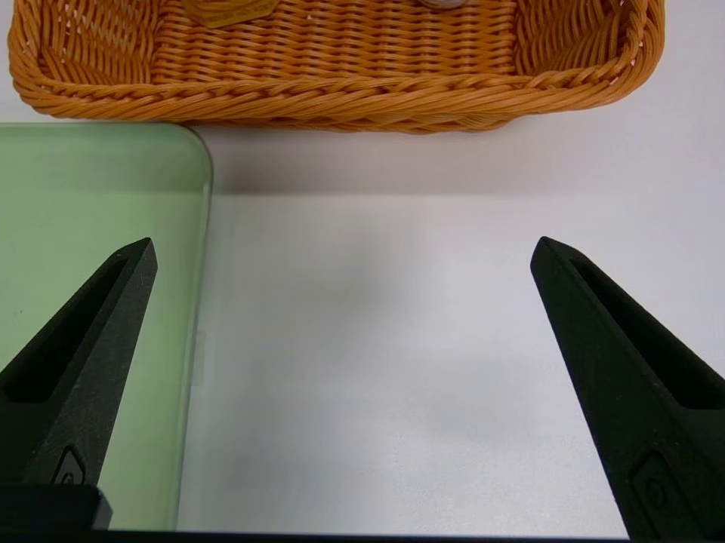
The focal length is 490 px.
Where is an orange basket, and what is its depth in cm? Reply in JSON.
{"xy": [333, 90], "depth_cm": 21.2}
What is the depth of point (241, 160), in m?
0.308
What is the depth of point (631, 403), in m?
0.079
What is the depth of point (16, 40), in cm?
23.8
